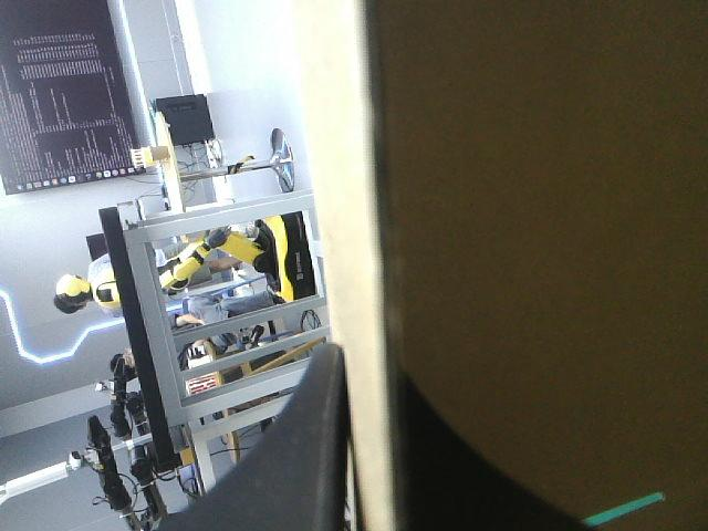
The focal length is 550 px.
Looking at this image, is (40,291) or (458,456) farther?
(40,291)

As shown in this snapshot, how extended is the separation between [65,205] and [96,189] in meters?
0.233

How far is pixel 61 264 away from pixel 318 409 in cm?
442.4

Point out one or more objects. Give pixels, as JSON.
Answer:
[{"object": "board", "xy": [354, 166]}]

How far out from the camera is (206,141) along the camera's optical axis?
407.3cm

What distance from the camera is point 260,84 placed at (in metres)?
2.894

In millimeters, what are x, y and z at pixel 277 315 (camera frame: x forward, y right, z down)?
(2382, -317, 340)

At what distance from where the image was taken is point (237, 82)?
3250 millimetres

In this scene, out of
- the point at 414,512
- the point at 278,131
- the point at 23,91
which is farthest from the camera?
the point at 23,91

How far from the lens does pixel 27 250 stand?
12.783ft

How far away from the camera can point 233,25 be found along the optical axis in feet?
10.115

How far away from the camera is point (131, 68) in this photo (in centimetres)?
402.2

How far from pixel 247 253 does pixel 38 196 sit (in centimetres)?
195.3

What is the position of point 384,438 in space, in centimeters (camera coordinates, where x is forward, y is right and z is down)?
(7.9, 0.5, 2.9)

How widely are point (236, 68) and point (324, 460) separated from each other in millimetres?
3359

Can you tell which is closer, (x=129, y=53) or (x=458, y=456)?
(x=458, y=456)

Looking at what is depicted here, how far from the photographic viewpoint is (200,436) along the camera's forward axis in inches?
60.63

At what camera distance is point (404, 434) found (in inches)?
3.15
